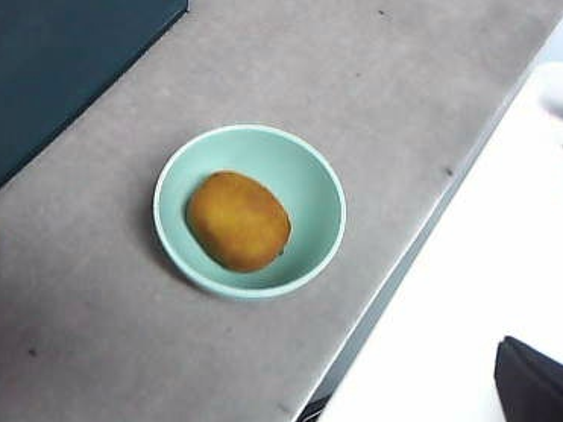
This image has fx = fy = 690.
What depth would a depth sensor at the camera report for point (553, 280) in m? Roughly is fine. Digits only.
0.49
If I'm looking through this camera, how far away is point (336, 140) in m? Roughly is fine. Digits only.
0.53
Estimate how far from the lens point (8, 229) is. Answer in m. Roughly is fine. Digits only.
0.45
